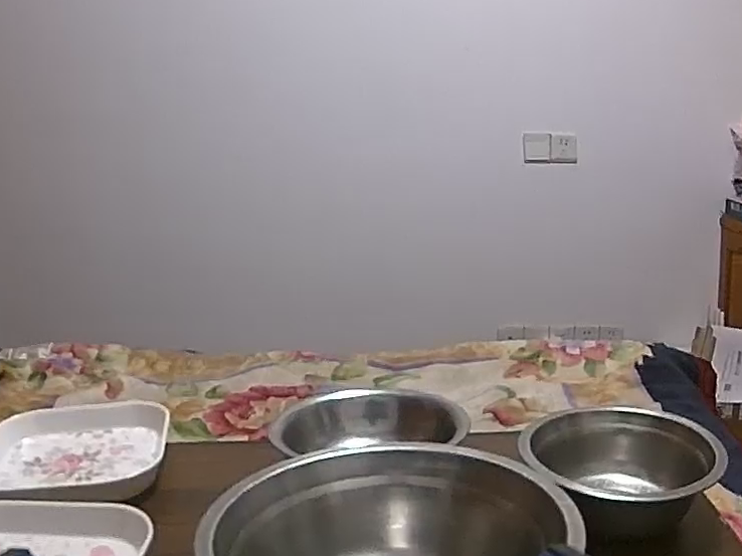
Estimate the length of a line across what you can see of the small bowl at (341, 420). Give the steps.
True size ≈ 12.6 cm
Opposite edges: (271, 426), (465, 412)
Size in the image = √((465 - 271)² + (426 - 412)²) = 195 px
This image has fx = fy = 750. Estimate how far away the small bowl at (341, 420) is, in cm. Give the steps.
Distance from the camera = focal length × true size / size in the image = 750 × 12.6 / 195 = 48.5 cm
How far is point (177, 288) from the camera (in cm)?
226.1
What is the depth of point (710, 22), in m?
1.800
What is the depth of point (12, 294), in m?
2.334
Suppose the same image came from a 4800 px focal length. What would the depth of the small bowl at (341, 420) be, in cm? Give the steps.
Distance from the camera = focal length × true size / size in the image = 4800 × 12.6 / 195 = 310.2 cm
